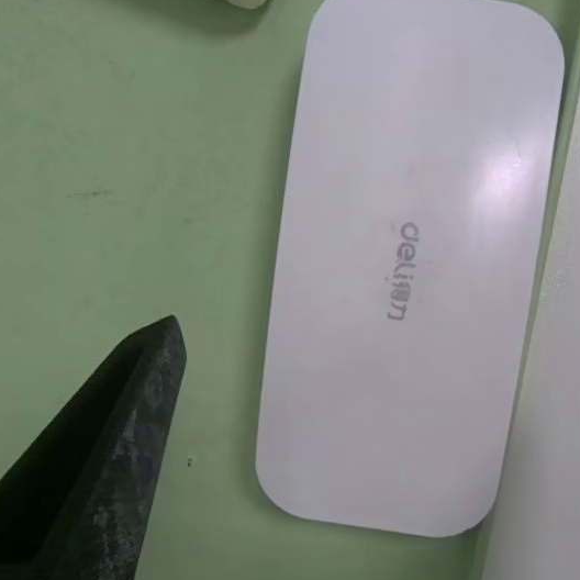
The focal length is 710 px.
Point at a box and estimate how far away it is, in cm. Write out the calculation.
Pixel: (400, 410)
Edges: (278, 241), (534, 279)
Size in pixels = √((534 − 278)² + (279 − 241)²) = 259 px
True size ≈ 6.0 cm
Distance = focal length × true size ÷ size in pixels = 710 × 6.0 ÷ 259 = 16.4 cm
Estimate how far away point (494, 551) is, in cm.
20.5
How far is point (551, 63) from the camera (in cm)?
16.3
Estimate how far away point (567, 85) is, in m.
0.189
